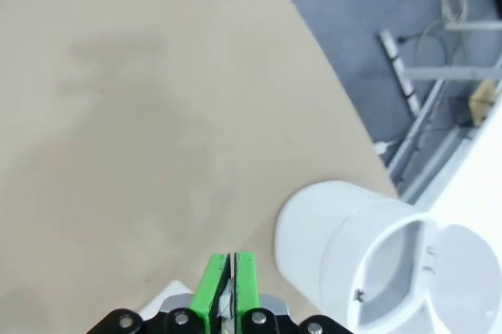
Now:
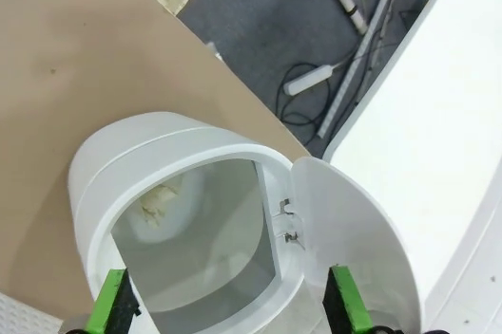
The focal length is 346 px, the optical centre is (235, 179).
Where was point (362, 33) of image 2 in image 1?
[415, 116]
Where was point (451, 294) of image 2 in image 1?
out of view
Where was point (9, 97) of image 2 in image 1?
[256, 150]
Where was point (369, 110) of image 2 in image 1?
[444, 194]
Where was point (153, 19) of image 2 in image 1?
[348, 118]
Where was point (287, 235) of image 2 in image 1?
[424, 267]
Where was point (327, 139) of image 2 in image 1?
hidden
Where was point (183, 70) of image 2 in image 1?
[357, 155]
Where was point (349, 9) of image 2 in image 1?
[407, 92]
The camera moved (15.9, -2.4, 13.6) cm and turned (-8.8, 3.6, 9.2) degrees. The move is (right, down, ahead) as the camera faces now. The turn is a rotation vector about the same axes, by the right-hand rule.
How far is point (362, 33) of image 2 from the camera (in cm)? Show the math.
In image 1: (415, 116)
Lens distortion: too large to triangulate
Estimated depth ≈ 154.6 cm
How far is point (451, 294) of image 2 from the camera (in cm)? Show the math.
In image 1: out of view, so can't triangulate
Estimated depth ≈ 103.2 cm
